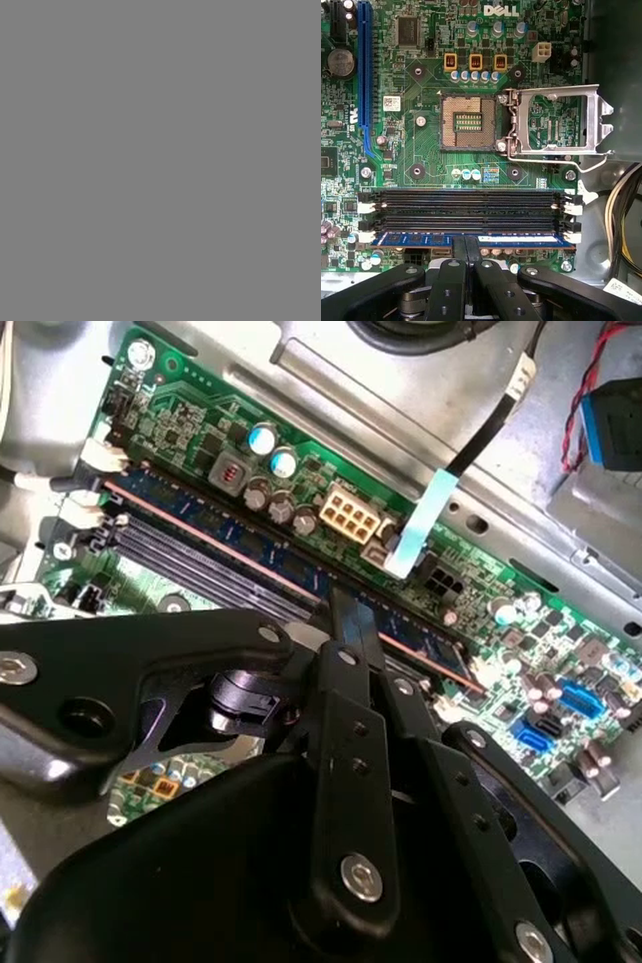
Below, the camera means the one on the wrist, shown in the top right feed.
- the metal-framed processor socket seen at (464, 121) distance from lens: 8 inches
